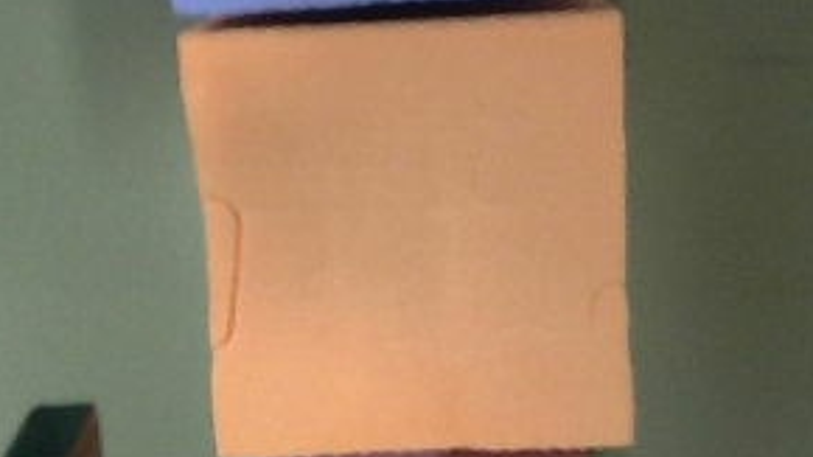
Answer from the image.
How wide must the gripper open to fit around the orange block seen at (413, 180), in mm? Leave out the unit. 55
